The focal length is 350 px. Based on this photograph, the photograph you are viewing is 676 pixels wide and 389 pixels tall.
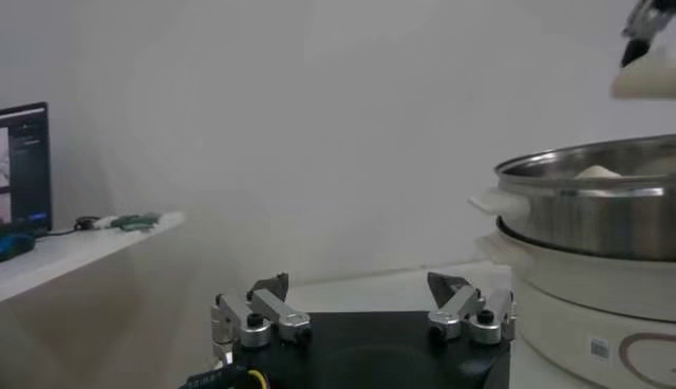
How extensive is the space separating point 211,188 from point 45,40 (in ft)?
1.517

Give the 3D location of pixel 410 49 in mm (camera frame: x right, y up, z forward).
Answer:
(131, 283, 659)

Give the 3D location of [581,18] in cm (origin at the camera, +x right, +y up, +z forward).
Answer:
(43.5, 32.4, 62.2)

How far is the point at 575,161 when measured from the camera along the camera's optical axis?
0.508 metres

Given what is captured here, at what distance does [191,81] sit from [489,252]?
0.643 m

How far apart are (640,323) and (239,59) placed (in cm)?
72.3

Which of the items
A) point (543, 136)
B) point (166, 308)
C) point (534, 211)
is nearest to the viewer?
point (534, 211)

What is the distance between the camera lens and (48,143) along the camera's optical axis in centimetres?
65.3

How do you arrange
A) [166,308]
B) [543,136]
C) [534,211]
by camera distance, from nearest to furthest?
[534,211], [543,136], [166,308]

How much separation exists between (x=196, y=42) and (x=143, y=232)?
1.329 feet

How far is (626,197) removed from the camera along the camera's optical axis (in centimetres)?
28.4

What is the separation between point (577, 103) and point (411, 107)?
30.9 centimetres

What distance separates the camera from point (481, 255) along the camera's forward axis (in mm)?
713

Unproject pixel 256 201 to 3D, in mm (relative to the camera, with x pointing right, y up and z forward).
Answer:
(-181, -8, 739)

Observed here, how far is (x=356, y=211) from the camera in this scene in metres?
0.724

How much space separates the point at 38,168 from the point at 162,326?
1.368 feet

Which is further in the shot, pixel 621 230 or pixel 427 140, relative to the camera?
pixel 427 140

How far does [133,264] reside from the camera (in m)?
0.787

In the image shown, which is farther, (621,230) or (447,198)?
(447,198)

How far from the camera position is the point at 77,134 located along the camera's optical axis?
75.0 cm

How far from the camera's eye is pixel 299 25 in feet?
2.201

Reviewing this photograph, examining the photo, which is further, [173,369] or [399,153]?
[173,369]

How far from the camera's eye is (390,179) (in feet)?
2.315
